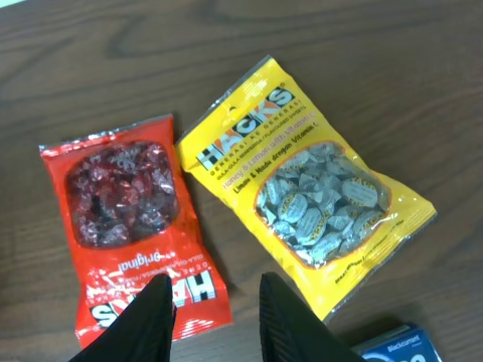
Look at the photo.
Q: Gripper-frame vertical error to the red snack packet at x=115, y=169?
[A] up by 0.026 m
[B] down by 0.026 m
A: [B]
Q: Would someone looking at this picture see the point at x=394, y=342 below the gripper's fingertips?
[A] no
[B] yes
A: [B]
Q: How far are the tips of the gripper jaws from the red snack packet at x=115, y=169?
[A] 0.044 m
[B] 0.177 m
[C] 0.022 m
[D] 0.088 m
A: [B]
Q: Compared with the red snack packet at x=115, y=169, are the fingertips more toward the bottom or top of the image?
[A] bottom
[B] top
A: [A]
